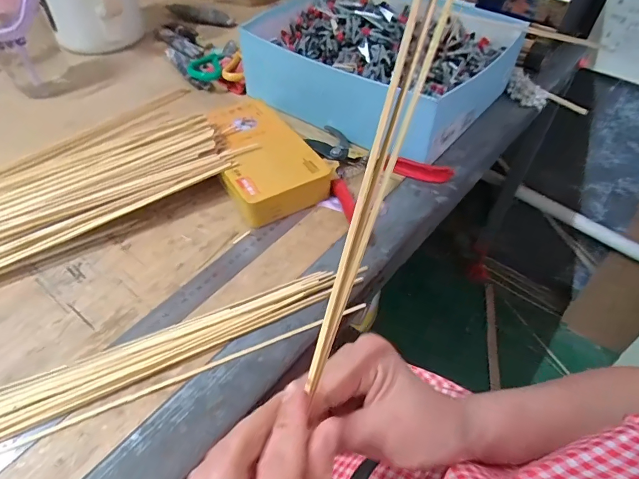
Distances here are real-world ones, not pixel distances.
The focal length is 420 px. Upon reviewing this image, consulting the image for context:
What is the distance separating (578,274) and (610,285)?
0.077m

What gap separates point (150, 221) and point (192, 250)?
0.065m

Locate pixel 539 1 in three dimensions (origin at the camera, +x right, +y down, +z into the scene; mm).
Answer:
(351, -380, 671)

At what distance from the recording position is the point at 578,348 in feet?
3.523

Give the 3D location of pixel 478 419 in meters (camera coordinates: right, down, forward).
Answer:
(0.102, 0.115, 0.264)

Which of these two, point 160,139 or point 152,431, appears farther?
point 160,139

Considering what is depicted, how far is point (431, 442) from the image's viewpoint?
22.7cm

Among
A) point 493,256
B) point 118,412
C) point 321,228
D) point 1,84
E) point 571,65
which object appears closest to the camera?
point 118,412

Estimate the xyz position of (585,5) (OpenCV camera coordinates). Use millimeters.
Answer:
(445, -391, 704)

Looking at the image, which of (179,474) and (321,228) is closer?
(179,474)

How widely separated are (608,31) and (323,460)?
0.937m

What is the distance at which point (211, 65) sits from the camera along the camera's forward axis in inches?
26.95

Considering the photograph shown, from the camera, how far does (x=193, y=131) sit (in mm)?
474

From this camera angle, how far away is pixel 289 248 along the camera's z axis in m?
0.435

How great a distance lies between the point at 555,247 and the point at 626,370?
81.6 centimetres

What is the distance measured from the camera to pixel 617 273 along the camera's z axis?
101.6 cm

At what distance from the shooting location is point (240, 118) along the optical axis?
525 millimetres

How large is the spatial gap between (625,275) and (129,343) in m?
1.117

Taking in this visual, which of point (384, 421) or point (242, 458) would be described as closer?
point (242, 458)

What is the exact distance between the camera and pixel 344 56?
24.32 inches

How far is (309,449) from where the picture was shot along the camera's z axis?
18.3 cm

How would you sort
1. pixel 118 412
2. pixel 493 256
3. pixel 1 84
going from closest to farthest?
1. pixel 118 412
2. pixel 1 84
3. pixel 493 256

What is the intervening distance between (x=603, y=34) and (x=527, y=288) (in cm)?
66.2
